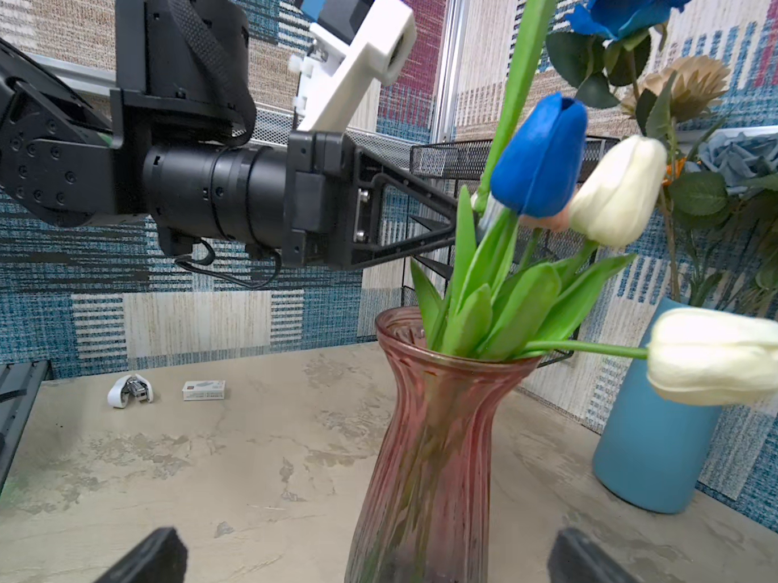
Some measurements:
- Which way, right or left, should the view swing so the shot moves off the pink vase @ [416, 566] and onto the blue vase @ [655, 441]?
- Right.
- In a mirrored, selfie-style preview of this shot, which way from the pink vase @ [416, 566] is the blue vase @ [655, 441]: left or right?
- Left.
